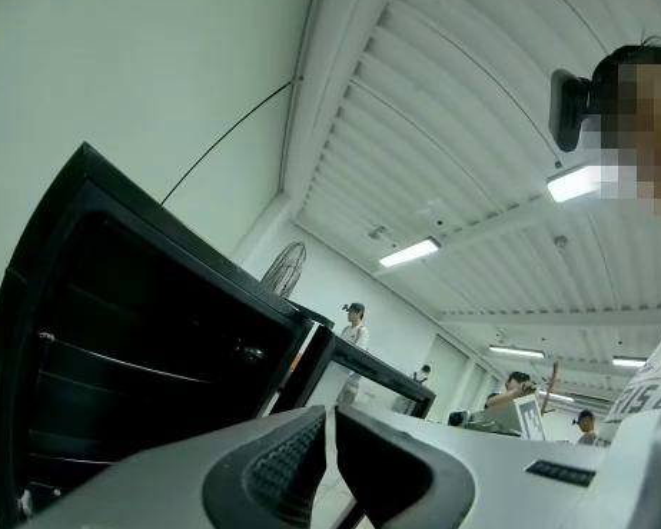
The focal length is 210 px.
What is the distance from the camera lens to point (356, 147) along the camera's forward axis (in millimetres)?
2184

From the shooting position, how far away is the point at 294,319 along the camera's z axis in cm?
32.0

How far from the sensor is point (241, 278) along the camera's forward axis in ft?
0.77

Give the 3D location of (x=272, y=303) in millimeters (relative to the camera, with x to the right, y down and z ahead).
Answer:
(-78, 52, 279)

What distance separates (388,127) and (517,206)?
1.34 metres

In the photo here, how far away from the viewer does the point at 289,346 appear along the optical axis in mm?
327

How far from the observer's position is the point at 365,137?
2.02 metres

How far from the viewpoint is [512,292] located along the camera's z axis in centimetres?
246.7

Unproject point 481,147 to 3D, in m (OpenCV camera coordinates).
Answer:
(1.174, -0.962, 1.460)

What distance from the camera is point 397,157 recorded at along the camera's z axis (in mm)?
2027

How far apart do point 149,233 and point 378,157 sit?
236.3cm

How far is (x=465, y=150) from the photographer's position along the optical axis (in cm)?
156.4

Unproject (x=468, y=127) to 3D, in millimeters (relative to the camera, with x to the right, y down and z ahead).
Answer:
(1029, -1073, 1397)

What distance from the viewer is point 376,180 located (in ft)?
7.99
